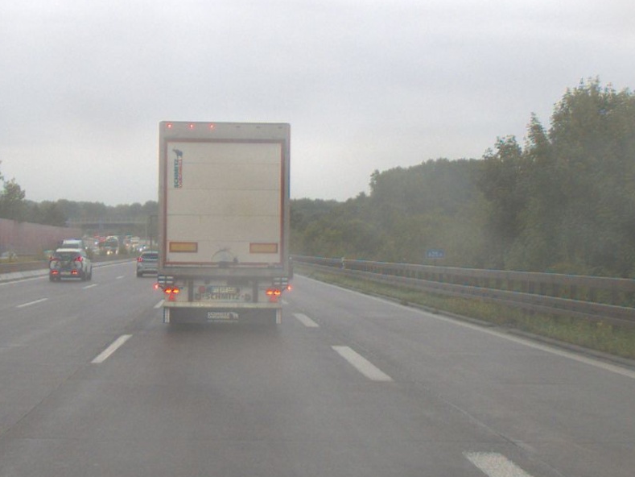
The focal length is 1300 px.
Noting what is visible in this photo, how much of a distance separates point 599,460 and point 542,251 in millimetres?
31363

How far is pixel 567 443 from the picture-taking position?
35.2ft

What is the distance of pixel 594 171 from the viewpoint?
138ft

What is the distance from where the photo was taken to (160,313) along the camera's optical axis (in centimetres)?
2449

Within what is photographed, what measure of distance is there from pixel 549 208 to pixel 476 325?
1591cm

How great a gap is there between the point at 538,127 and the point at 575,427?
3190cm

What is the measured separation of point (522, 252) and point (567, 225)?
1.60 meters

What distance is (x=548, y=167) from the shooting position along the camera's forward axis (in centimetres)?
4390

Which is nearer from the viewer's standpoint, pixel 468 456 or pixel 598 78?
pixel 468 456

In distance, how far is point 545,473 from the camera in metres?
9.37

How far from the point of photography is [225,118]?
24614 mm

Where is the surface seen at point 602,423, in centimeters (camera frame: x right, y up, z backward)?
(262, -162, -1215)

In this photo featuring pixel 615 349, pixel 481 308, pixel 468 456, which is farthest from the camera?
pixel 481 308

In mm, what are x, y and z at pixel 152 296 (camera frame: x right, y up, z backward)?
(-3124, -1032, -24400)

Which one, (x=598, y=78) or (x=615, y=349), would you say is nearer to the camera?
(x=615, y=349)

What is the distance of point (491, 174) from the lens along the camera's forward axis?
51070mm

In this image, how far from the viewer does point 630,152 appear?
4096cm

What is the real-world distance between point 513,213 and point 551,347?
1118 inches

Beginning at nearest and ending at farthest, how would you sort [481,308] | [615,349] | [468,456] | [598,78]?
1. [468,456]
2. [615,349]
3. [481,308]
4. [598,78]

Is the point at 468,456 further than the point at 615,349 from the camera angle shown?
No

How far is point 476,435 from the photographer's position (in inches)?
440

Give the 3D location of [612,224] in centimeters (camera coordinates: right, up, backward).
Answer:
(863, 38, -3861)

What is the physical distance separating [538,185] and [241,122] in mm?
20857
